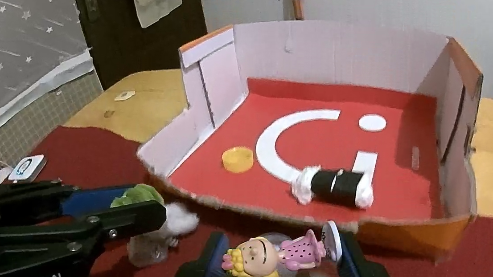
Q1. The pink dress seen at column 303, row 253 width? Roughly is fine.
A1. ~2 cm

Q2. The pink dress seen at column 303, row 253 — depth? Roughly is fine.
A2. ~11 cm

